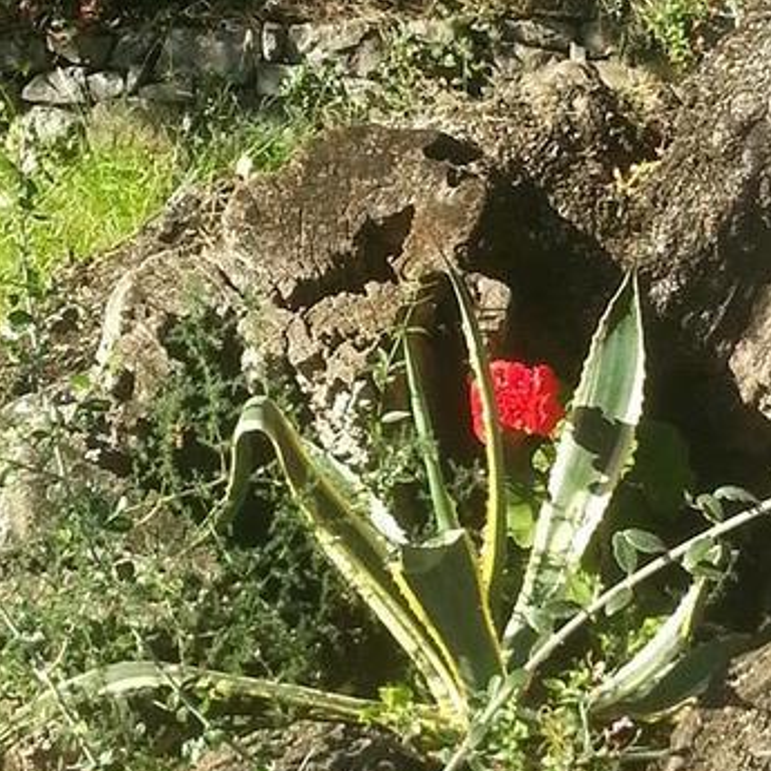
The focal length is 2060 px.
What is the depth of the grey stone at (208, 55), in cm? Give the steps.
Edges: (159, 55), (258, 57)
Physical size ≈ 33.1 cm
Apparent size = √((258 - 159)² + (57 - 55)²) = 99 px
Depth = focal length × physical size / apparent size = 2060 × 33.1 / 99 = 688.7 cm
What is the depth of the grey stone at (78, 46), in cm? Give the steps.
Edges: (47, 35), (115, 51)
Physical size ≈ 24.0 cm
Apparent size = √((115 - 47)² + (51 - 35)²) = 70 px
Depth = focal length × physical size / apparent size = 2060 × 24.0 / 70 = 706.3 cm
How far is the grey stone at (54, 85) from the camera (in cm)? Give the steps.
Edges: (23, 87), (87, 92)
Physical size ≈ 22.1 cm
Apparent size = √((87 - 23)² + (92 - 87)²) = 64 px
Depth = focal length × physical size / apparent size = 2060 × 22.1 / 64 = 711.3 cm
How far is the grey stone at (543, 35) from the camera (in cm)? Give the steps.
Edges: (505, 27), (573, 43)
Physical size ≈ 22.5 cm
Apparent size = √((573 - 505)² + (43 - 27)²) = 70 px
Depth = focal length × physical size / apparent size = 2060 × 22.5 / 70 = 662.1 cm
